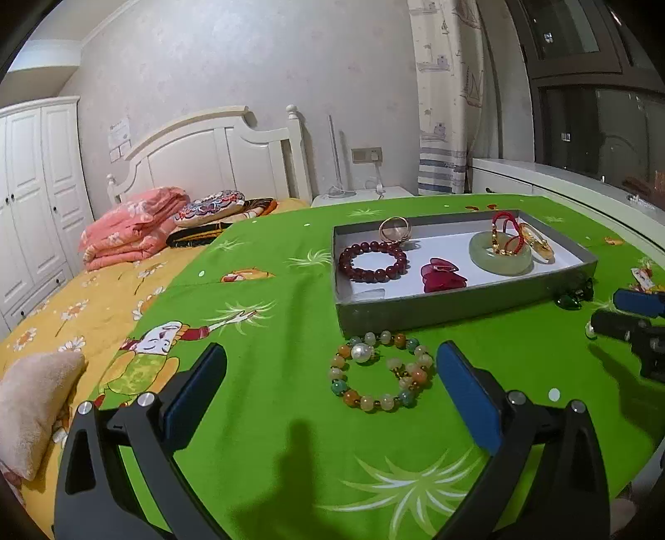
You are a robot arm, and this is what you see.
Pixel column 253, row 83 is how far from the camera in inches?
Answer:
45.2 inches.
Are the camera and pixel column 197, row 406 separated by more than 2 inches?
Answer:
Yes.
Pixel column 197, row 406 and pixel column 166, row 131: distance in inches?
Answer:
70.7 inches.
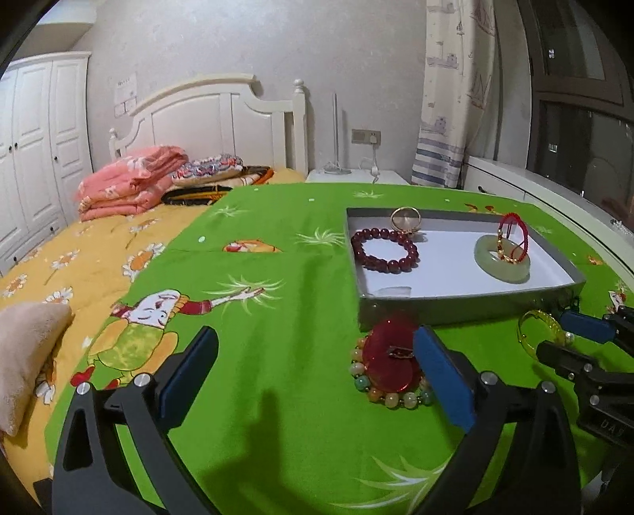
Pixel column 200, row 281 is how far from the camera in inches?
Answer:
9.2 inches.
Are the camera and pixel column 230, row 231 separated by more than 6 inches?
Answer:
Yes.
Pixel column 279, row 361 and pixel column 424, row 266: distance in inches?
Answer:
7.0 inches.
